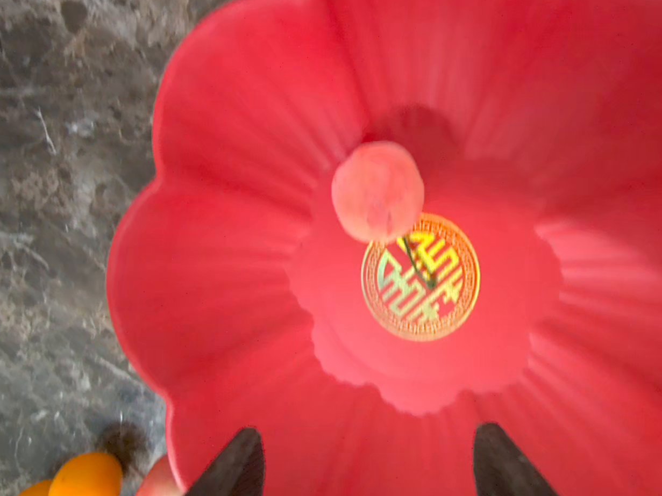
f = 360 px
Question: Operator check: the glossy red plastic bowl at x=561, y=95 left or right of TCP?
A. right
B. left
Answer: A

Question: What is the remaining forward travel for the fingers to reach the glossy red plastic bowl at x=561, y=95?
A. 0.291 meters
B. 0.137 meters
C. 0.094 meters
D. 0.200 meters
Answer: C

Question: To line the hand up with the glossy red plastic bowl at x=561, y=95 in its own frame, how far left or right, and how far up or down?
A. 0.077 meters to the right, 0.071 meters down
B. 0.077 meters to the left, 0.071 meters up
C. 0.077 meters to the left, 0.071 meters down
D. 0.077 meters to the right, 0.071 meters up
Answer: D

